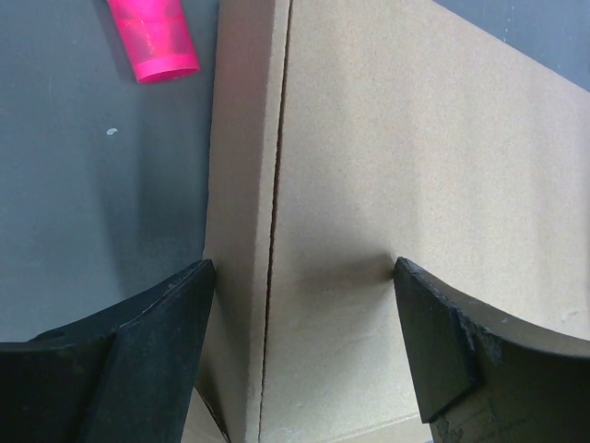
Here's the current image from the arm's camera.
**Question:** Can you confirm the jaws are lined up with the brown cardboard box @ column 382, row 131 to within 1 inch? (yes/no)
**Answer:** No

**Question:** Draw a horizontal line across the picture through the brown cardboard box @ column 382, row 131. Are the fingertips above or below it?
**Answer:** Below

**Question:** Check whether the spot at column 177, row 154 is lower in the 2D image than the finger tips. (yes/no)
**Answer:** No

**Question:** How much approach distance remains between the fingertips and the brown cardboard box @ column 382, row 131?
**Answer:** Roughly 3.8 centimetres

